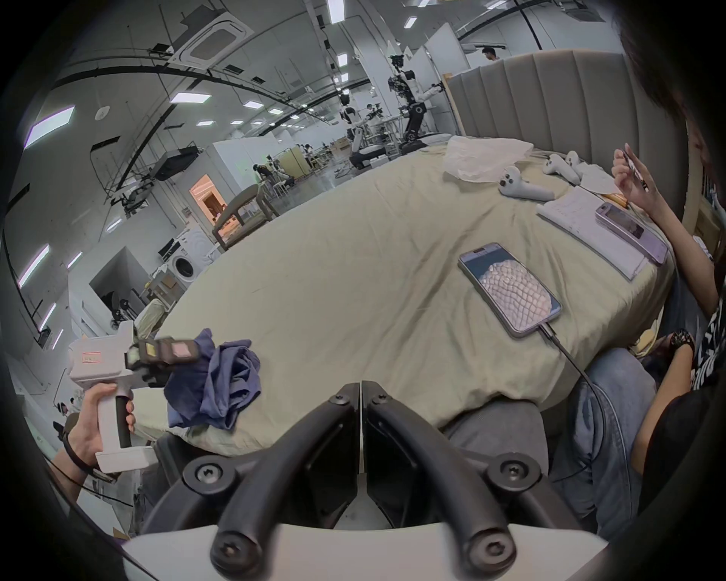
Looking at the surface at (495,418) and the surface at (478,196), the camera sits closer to the surface at (495,418).
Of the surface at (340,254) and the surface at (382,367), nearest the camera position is the surface at (382,367).
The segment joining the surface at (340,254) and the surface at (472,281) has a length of 29 centimetres.
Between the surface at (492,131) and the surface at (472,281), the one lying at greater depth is the surface at (492,131).
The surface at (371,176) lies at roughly 91 centimetres from the camera.
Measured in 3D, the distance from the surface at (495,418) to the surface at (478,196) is 43 centimetres.
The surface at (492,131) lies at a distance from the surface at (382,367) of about 105 centimetres.
